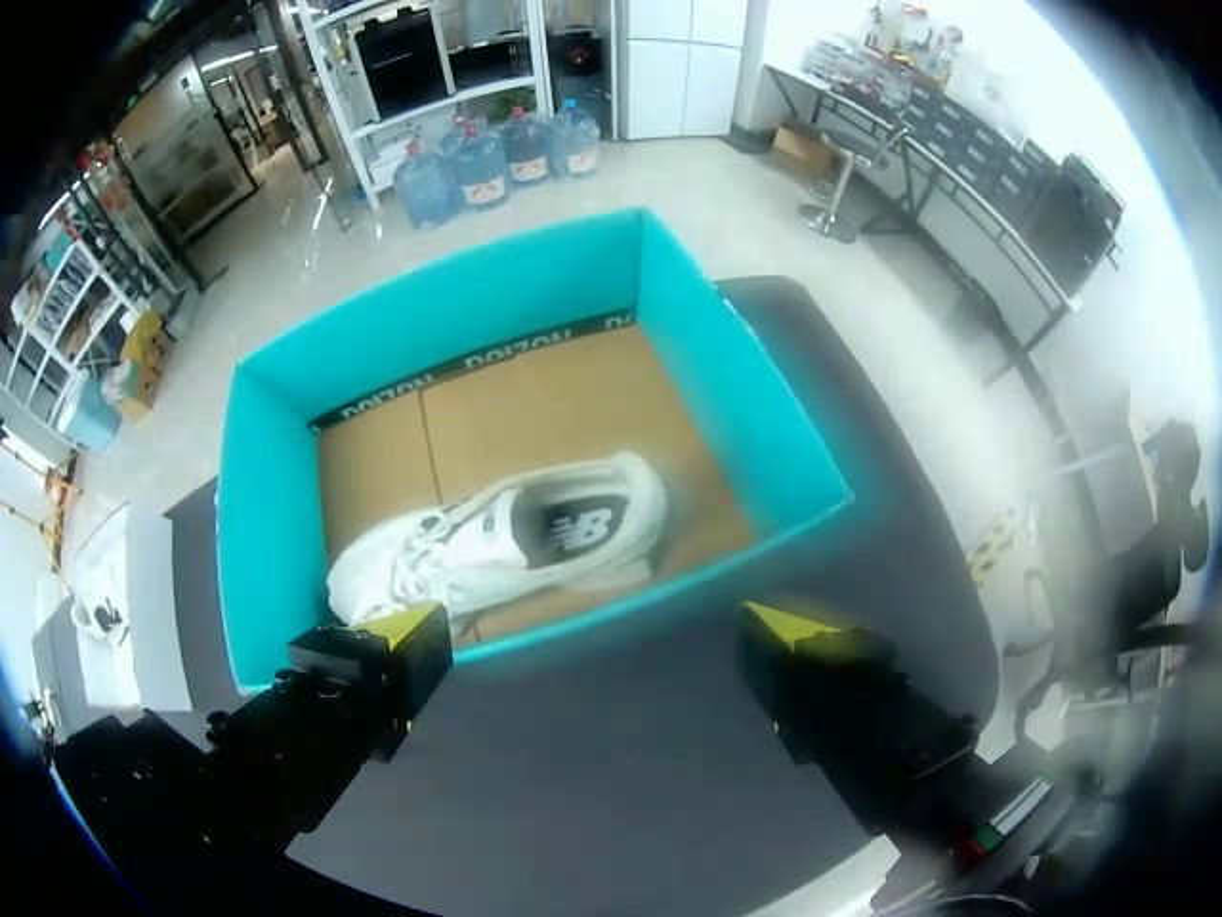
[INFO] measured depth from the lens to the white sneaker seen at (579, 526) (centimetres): 29.7
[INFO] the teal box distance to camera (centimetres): 33.1
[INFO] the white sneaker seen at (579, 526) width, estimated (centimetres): 7.6
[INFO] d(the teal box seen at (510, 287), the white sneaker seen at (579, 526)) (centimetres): 21.6
